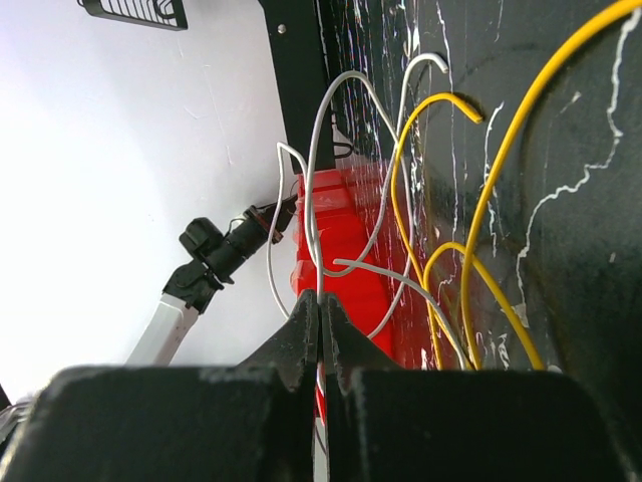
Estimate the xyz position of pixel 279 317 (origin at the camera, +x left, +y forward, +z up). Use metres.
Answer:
(0.108, 0.935, -0.172)

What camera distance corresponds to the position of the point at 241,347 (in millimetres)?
970

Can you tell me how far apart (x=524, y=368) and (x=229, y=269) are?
649 mm

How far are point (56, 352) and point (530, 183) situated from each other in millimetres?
1160

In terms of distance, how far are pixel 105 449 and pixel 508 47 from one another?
0.096m

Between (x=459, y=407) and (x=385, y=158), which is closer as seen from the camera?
(x=459, y=407)

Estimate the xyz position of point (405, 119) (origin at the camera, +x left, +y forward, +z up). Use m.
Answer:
(-0.037, 0.179, 0.057)

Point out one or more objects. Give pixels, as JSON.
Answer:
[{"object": "white cable", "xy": [308, 192]}]

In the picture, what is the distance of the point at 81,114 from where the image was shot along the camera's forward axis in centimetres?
71.3

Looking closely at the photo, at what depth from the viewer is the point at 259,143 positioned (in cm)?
75.1

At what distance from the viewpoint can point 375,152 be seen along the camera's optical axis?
0.926ft

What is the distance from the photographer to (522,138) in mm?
83

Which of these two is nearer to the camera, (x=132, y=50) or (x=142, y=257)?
(x=132, y=50)

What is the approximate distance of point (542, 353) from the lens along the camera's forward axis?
3.50 inches

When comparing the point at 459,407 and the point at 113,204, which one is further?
the point at 113,204

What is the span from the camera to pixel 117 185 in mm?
776

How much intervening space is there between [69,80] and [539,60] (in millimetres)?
828

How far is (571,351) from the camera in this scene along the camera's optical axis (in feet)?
0.252
